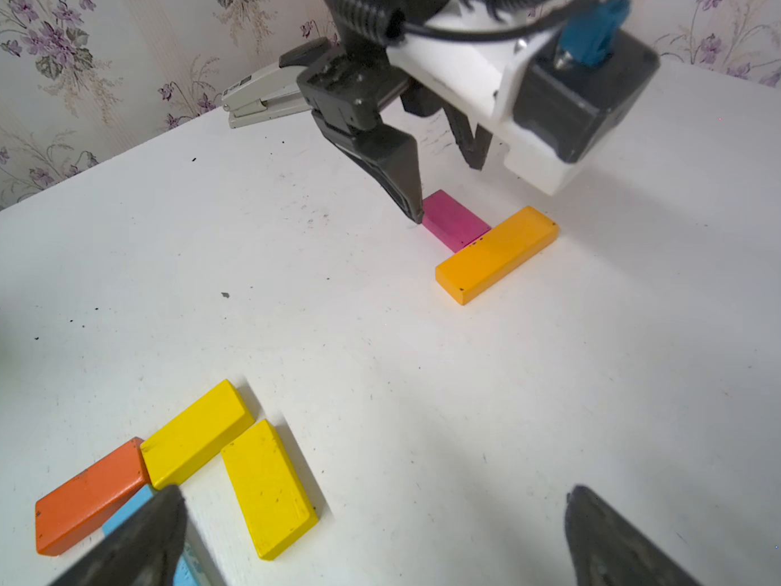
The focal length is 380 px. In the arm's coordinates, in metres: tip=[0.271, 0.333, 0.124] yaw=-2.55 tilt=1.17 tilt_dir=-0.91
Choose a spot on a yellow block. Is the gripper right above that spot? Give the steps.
Yellow block: pixel (279, 511)
Where the gripper would land: (407, 568)
Offset right in the picture ≈ -0.063 m
Offset up in the picture ≈ 0.022 m
Picture right, in the arm's axes = (cos(yaw), sin(yaw)) = (cos(-2.55), sin(-2.55)) = (-0.830, -0.558)
Picture up, in the arm's axes = (-sin(yaw), cos(yaw)) = (0.558, -0.830)
Move = offset right · picture right + offset up · picture up = -0.063 · (-0.830, -0.558) + 0.022 · (0.558, -0.830) = (0.065, 0.017) m
New position = tip + move = (0.271, 0.333) + (0.065, 0.017) = (0.336, 0.350) m
Length of the move = √(0.065² + 0.017²) = 0.067 m
Lined up (within 0.02 m)? 0.067 ≥ 0.02, so no
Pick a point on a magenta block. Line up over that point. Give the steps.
Magenta block: pixel (451, 223)
Where the gripper would land: (407, 568)
Offset right in the picture ≈ 0.049 m
Offset up in the picture ≈ 0.208 m
Picture right, in the arm's axes = (cos(yaw), sin(yaw)) = (cos(-2.55), sin(-2.55)) = (-0.830, -0.558)
Picture up, in the arm's axes = (-sin(yaw), cos(yaw)) = (0.558, -0.830)
Move = offset right · picture right + offset up · picture up = 0.049 · (-0.830, -0.558) + 0.208 · (0.558, -0.830) = (0.075, -0.200) m
New position = tip + move = (0.271, 0.333) + (0.075, -0.200) = (0.346, 0.133) m
Length of the move = √(0.075² + (-0.200)²) = 0.214 m
Already lined up (within 0.02 m)? 0.214 ≥ 0.02, so no
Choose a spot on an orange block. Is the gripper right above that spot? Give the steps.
Orange block: pixel (83, 502)
Where the gripper would land: (407, 568)
Offset right in the picture ≈ -0.180 m
Offset up in the picture ≈ 0.029 m
Picture right, in the arm's axes = (cos(yaw), sin(yaw)) = (cos(-2.55), sin(-2.55)) = (-0.830, -0.558)
Picture up, in the arm's axes = (-sin(yaw), cos(yaw)) = (0.558, -0.830)
Move = offset right · picture right + offset up · picture up = -0.180 · (-0.830, -0.558) + 0.029 · (0.558, -0.830) = (0.166, 0.076) m
New position = tip + move = (0.271, 0.333) + (0.166, 0.076) = (0.437, 0.409) m
Length of the move = √(0.166² + 0.076²) = 0.183 m
Lined up (within 0.02 m)? 0.183 ≥ 0.02, so no
